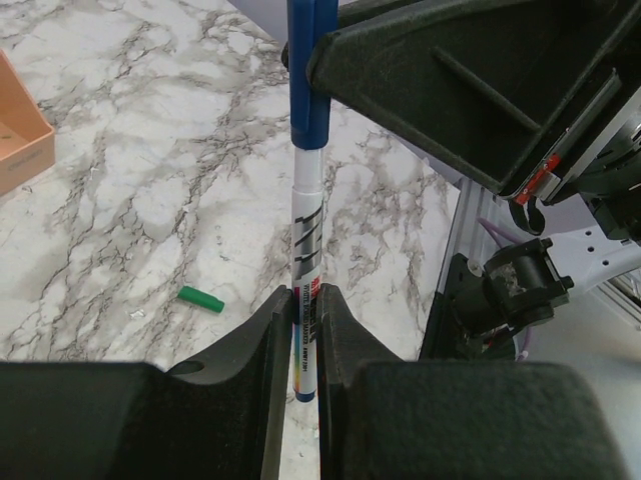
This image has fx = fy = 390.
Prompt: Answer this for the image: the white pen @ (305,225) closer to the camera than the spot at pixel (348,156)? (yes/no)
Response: Yes.

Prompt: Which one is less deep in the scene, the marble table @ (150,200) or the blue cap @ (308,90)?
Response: The blue cap is closer.

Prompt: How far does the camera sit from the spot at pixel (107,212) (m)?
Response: I'd estimate 0.359 meters.

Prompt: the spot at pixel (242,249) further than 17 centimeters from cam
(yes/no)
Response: Yes.

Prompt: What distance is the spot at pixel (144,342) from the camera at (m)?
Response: Estimated at 0.321 meters.

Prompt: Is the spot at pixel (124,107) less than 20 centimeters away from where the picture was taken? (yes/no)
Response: No.

